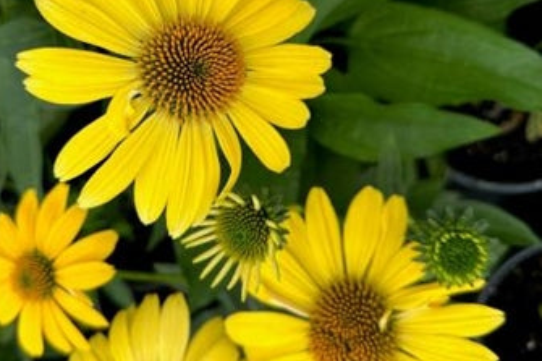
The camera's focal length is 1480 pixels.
Input: Estimate, in the real 3D scene, the distance from the spiky flower center at x=191, y=68 to the green leaf at x=390, y=127. Measure in inches.
Output: 3.9
Input: In the actual world, pixel x=379, y=326 is how far from pixel x=334, y=350? Measure in inches.
Output: 0.6
Input: What's the camera-distance offset of the green leaf at x=390, y=127 beyond the spiky flower center at x=191, y=68? Measure in inches.
Output: 2.8
Input: Estimate the distance between the camera and pixel x=334, y=350. Measure in inches.
Output: 17.9
Input: How far do you reckon pixel x=156, y=311 is from pixel x=343, y=243? Measure in inches.
Output: 2.8
